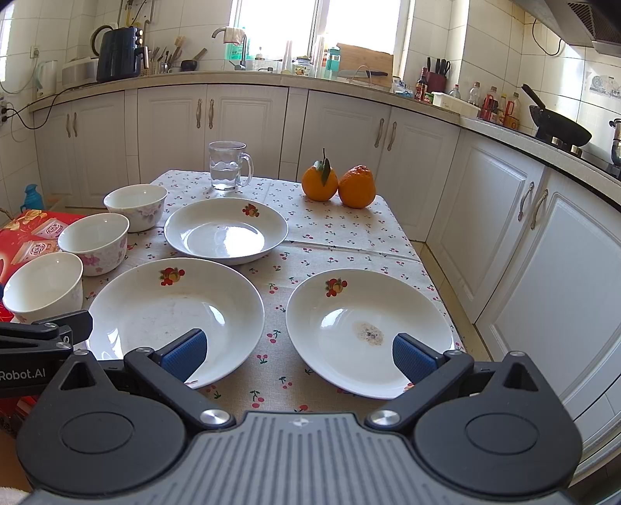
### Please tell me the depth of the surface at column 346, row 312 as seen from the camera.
33.3 centimetres

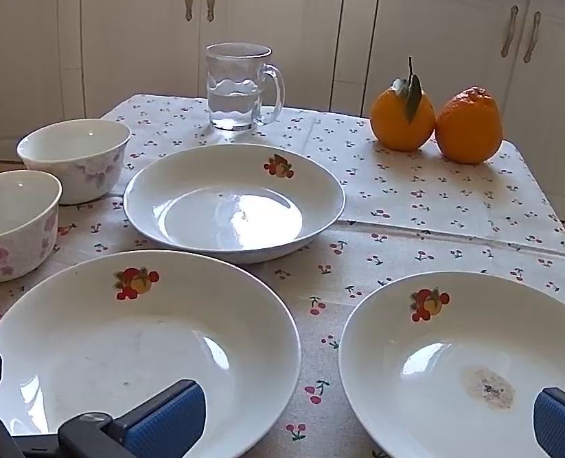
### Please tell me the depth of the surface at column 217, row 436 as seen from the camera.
24.9 centimetres

